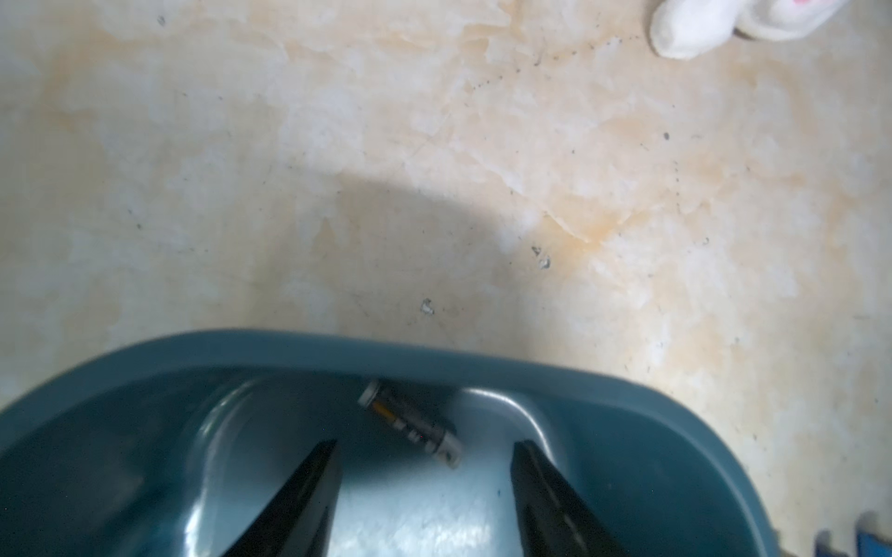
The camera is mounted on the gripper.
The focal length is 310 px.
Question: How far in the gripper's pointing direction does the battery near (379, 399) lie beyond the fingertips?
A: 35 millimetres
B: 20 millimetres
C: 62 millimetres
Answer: B

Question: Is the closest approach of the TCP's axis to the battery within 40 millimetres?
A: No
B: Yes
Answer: B

